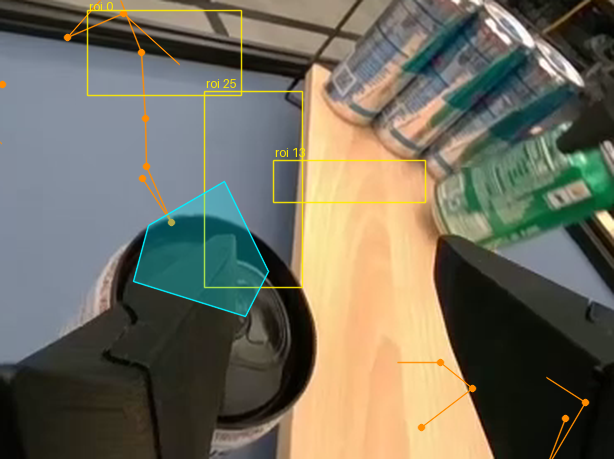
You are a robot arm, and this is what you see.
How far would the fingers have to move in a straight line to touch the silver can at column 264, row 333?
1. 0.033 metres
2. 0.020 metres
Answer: 1
